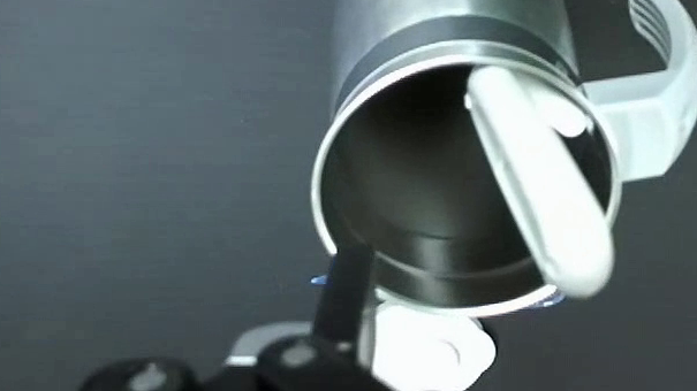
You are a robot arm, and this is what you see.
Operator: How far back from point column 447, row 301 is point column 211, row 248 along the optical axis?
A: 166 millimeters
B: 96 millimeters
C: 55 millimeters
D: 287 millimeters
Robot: D: 287 millimeters
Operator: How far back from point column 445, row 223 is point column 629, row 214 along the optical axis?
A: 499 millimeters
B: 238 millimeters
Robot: B: 238 millimeters
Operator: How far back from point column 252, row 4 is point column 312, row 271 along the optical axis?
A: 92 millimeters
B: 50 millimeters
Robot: A: 92 millimeters
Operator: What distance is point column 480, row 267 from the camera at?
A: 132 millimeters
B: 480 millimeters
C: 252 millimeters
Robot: C: 252 millimeters
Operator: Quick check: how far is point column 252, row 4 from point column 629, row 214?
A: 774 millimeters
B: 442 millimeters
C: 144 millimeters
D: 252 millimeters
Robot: D: 252 millimeters
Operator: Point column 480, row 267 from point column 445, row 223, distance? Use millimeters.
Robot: 19 millimeters
